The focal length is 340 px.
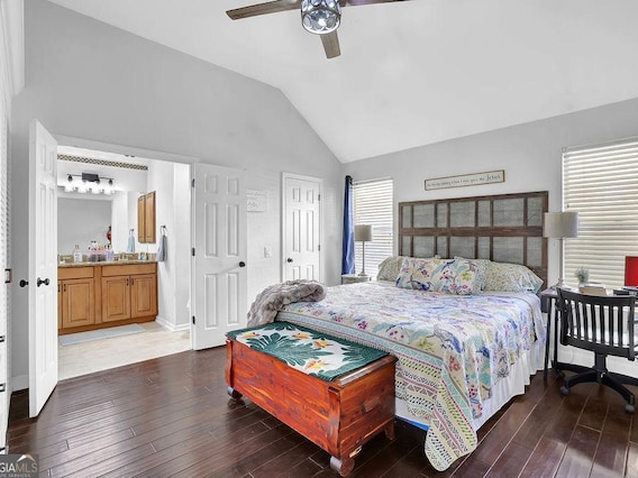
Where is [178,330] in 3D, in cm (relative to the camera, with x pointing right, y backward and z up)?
(-192, -469, -125)

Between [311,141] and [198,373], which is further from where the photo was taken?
[311,141]

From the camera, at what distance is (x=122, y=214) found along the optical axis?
5798mm

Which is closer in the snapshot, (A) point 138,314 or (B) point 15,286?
(B) point 15,286

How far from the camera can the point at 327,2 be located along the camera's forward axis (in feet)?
6.70

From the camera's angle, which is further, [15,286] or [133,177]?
[133,177]

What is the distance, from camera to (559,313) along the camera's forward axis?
300 centimetres

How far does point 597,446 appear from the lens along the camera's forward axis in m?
2.06

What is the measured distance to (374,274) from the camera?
543cm

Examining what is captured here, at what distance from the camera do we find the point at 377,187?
5.30 meters

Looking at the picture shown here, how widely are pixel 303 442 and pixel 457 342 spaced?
3.78ft

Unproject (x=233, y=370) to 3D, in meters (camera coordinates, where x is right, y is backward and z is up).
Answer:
(-0.68, -2.73, -1.06)

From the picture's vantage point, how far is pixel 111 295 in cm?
478

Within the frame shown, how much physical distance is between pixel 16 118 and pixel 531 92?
4.79 m

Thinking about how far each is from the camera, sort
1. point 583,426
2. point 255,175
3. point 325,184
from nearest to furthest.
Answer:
point 583,426, point 255,175, point 325,184

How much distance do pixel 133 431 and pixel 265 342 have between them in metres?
1.02

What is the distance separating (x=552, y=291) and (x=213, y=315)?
3591mm

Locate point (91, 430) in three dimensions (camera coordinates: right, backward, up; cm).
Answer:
(-153, -232, -129)

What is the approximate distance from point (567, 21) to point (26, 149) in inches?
184

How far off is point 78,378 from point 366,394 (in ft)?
9.08

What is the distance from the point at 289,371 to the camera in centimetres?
216

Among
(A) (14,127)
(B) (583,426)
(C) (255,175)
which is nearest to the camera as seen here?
(B) (583,426)

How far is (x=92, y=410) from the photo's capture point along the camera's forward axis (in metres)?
2.59
